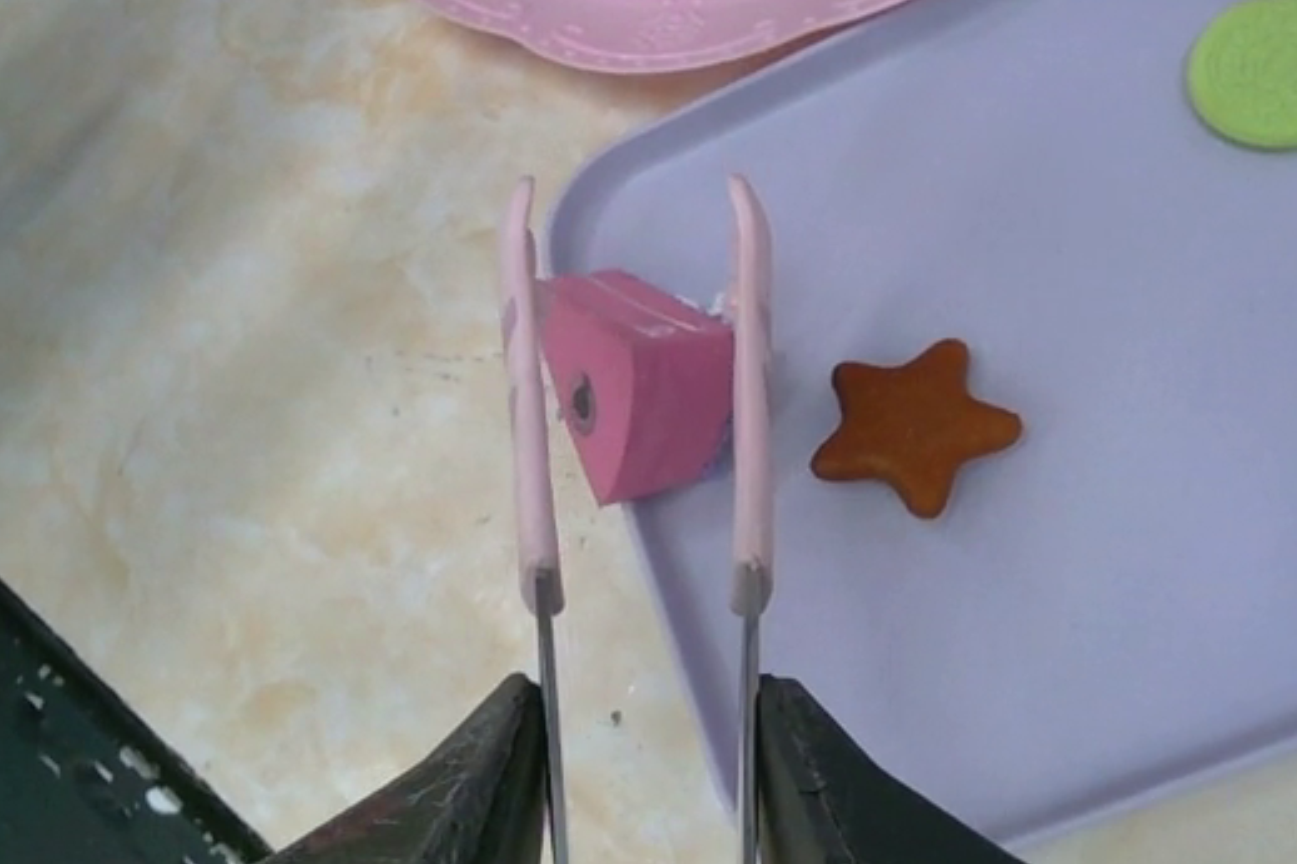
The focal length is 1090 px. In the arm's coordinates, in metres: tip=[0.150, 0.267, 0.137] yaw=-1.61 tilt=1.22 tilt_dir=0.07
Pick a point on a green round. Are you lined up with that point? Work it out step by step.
Green round: pixel (1285, 51)
Where the gripper would land if lowered straight down: (804, 797)
Error right in the image ≈ 0.133 m
Error up in the image ≈ 0.181 m
Image right, in the arm's axes = (cos(yaw), sin(yaw)) = (cos(-1.61), sin(-1.61)) = (-0.039, -0.999)
Image up, in the arm's axes = (-sin(yaw), cos(yaw)) = (0.999, -0.039)
Move = error right × image right + error up × image up = 0.133 × (-0.039, -0.999) + 0.181 × (0.999, -0.039) = (0.176, -0.140) m
Goal = tip + move = (0.150, 0.267) + (0.176, -0.140) = (0.326, 0.127) m
Length of the move = √(0.176² + (-0.140)²) = 0.225 m
Lined up (within 0.02 m)? 0.225 ≥ 0.02, so no
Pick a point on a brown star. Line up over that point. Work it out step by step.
Brown star: pixel (917, 426)
Where the gripper would land if lowered straight down: (804, 797)
Error right in the image ≈ 0.034 m
Error up in the image ≈ 0.087 m
Image right, in the arm's axes = (cos(yaw), sin(yaw)) = (cos(-1.61), sin(-1.61)) = (-0.039, -0.999)
Image up, in the arm's axes = (-sin(yaw), cos(yaw)) = (0.999, -0.039)
Move = error right × image right + error up × image up = 0.034 × (-0.039, -0.999) + 0.087 × (0.999, -0.039) = (0.086, -0.037) m
Goal = tip + move = (0.150, 0.267) + (0.086, -0.037) = (0.236, 0.230) m
Length of the move = √(0.086² + (-0.037)²) = 0.094 m
Lined up before moving (within 0.02 m)? 0.094 ≥ 0.02, so no
